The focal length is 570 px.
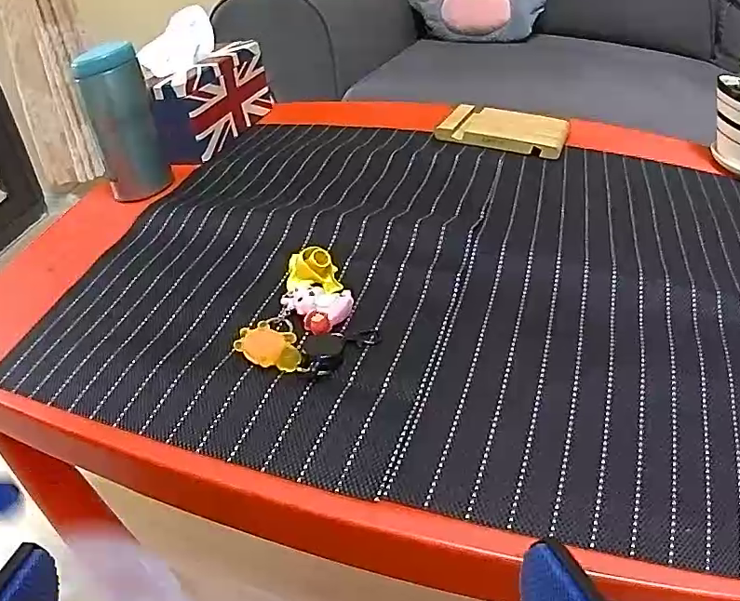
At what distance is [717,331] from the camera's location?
33.0 cm

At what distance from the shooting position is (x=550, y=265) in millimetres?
390

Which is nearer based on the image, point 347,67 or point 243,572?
point 243,572

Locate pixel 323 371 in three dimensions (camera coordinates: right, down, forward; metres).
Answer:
(-0.026, 0.040, 0.320)

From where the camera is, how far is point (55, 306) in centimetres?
41.1

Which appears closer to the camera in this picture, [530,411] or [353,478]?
[353,478]

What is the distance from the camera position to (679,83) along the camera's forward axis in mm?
851

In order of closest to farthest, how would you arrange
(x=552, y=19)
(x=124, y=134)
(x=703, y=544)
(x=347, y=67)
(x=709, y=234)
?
(x=703, y=544)
(x=709, y=234)
(x=124, y=134)
(x=347, y=67)
(x=552, y=19)

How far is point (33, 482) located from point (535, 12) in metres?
1.141

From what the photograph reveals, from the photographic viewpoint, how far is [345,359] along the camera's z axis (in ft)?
1.095

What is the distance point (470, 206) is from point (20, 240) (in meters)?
1.520

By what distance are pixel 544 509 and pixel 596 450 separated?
46mm

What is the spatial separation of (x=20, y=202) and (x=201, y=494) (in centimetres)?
163.8

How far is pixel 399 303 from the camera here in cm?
37.0

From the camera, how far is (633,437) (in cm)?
27.3

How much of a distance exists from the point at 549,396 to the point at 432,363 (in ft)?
0.230

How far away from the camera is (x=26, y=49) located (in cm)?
124.5

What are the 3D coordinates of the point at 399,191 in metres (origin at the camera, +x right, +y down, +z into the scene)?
(0.027, -0.094, 0.490)

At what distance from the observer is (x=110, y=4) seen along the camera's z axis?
1.306 metres

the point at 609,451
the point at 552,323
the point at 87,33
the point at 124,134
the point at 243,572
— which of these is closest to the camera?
the point at 609,451

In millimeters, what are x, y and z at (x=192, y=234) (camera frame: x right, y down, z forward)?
(-147, -58, 464)

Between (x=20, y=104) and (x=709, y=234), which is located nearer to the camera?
(x=709, y=234)

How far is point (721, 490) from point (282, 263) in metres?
0.325
